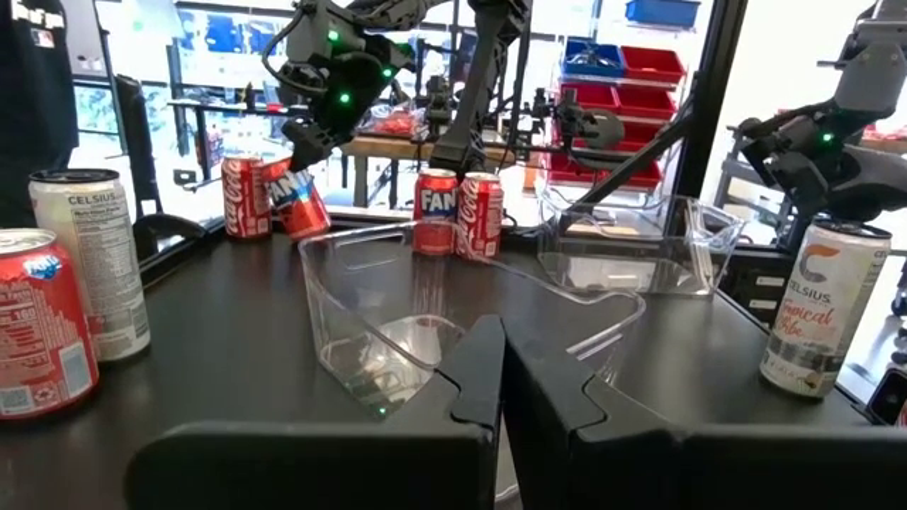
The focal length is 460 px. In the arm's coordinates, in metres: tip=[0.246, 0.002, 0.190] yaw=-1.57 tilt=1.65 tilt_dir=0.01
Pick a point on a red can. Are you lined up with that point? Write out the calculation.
Red can: pixel (48, 366)
Spot straight below the gripper: below the picture
Gap right in the picture ≈ -0.285 m
Gap up in the picture ≈ 0.178 m
Picture right, in the arm's axes = (cos(yaw), sin(yaw)) = (cos(-1.57), sin(-1.57)) = (0.001, -1.000)
Picture up, in the arm's axes = (-sin(yaw), cos(yaw)) = (1.000, 0.001)
Move = gap right × picture right + gap up × picture up = -0.285 × (0.001, -1.000) + 0.178 × (1.000, 0.001) = (0.178, 0.285) m
Target = tip + move = (0.246, 0.002) + (0.178, 0.285) = (0.424, 0.287) m
Distance to move = √(0.178² + 0.285²) = 0.336 m
Lined up (within 0.02 m)? 0.336 ≥ 0.02, so no
